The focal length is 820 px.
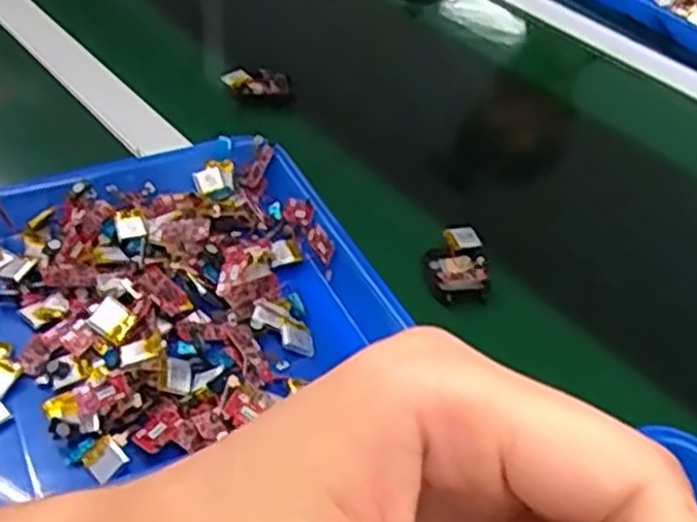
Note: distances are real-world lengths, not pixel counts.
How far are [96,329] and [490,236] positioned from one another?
1199 millimetres

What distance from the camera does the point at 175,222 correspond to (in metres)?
0.486

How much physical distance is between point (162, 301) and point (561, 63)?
1.119 metres

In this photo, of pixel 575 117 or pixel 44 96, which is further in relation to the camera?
pixel 575 117

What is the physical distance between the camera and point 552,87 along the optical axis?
1.430 meters

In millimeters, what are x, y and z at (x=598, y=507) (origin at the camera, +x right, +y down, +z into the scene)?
(38, 37, 123)

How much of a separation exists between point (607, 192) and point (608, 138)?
4.13 inches

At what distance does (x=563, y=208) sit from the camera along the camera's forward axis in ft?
5.105

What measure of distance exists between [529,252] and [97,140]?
38.00 inches

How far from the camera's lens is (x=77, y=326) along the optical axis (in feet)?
1.424

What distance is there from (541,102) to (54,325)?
45.29 inches

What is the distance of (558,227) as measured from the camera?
61.84 inches

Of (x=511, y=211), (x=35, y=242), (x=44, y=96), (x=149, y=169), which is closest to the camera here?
(x=35, y=242)

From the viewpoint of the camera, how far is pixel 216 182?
548 millimetres

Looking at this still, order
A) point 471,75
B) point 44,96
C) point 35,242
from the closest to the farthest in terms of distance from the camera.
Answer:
1. point 35,242
2. point 44,96
3. point 471,75

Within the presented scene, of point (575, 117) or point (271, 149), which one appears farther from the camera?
point (575, 117)

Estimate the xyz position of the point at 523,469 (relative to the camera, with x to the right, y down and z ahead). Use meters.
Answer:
(0.027, 0.032, 0.124)

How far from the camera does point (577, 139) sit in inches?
58.79

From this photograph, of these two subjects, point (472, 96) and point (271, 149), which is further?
point (472, 96)

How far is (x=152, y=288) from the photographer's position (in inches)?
17.64

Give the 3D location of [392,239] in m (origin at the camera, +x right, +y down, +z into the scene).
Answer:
(0.045, -0.021, 0.829)

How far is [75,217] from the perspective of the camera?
50.9 centimetres

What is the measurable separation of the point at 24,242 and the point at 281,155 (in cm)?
17.3
